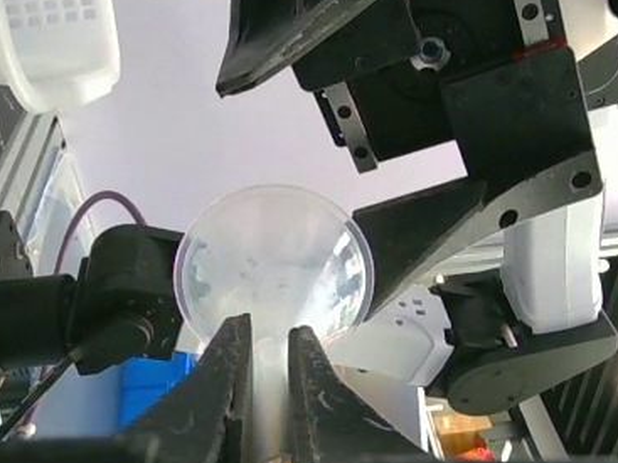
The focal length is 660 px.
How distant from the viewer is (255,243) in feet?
0.651

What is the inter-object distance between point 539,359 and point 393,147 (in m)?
0.254

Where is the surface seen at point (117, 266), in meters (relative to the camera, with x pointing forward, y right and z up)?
(0.417, -0.124, -0.023)

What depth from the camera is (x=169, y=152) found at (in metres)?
0.740

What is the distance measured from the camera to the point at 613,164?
2.541 feet

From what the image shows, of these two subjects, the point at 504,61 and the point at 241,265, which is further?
the point at 504,61

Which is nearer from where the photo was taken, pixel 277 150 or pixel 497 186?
pixel 497 186

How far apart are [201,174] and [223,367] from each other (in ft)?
2.194

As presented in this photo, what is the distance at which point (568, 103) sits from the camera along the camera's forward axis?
258 millimetres

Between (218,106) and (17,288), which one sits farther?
(218,106)

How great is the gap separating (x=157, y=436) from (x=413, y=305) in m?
0.417

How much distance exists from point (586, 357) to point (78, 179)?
55.5 cm

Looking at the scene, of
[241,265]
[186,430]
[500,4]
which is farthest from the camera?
[500,4]

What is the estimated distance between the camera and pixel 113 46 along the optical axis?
0.519 meters

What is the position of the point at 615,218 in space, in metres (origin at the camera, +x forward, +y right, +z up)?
(0.822, 0.377, 0.016)

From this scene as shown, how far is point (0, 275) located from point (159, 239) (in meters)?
0.128

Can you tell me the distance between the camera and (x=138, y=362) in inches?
32.22

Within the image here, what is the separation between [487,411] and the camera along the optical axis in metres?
0.496

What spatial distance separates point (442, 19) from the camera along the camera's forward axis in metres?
0.256

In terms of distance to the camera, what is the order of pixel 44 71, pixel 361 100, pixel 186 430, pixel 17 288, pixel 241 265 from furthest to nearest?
pixel 44 71 → pixel 17 288 → pixel 361 100 → pixel 241 265 → pixel 186 430

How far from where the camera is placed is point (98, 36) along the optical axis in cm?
51.3

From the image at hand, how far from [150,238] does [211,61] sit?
0.293 metres

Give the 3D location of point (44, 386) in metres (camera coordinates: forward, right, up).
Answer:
(0.435, -0.180, -0.105)
